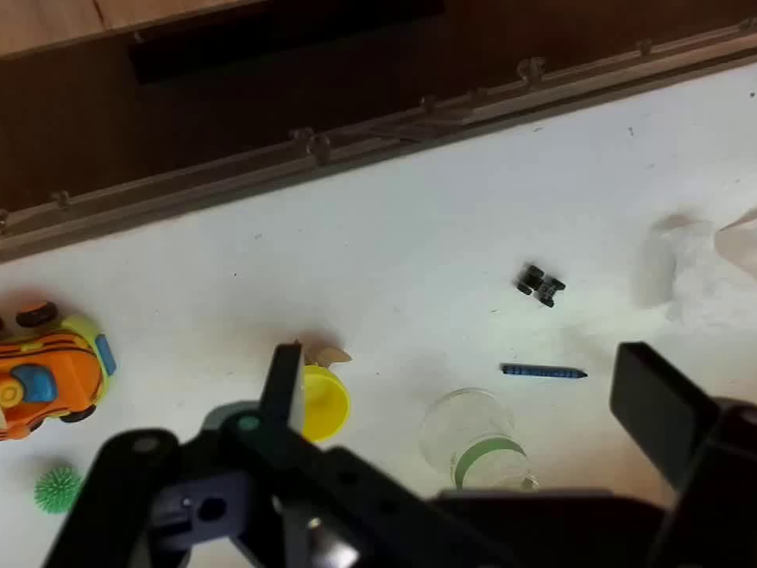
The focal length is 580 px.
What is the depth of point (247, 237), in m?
0.47
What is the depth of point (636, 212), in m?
0.51
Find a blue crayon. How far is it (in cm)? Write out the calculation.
Location: (512, 368)
Opposite edges: (500, 368), (585, 374)
Span in pixels = √((585 - 500)² + (374 - 368)²) = 85 px
Real span ≈ 8.3 cm
Distance from the camera = focal length · real span / span in pixels = 580 · 8.3 / 85 = 56.6 cm
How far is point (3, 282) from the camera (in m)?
0.45
